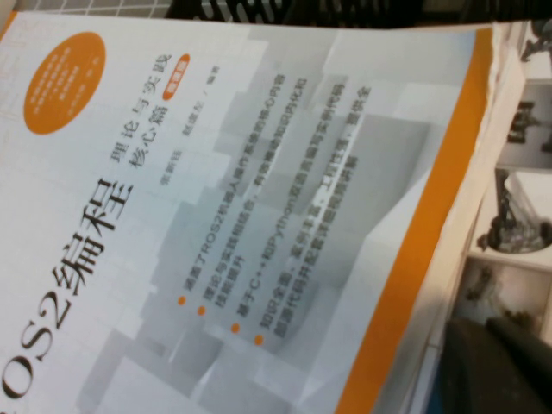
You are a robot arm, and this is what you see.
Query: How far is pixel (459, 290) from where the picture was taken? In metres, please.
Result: About 0.136 m from the camera.
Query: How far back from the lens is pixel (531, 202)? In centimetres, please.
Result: Close to 13.5 cm.
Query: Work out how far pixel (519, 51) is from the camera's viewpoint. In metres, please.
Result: 0.150 m from the camera.
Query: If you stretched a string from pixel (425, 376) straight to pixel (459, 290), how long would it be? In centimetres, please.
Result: About 2.4 cm apart.
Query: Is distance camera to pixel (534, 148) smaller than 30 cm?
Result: Yes
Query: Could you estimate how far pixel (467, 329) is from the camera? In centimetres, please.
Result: That's 10.8 cm.
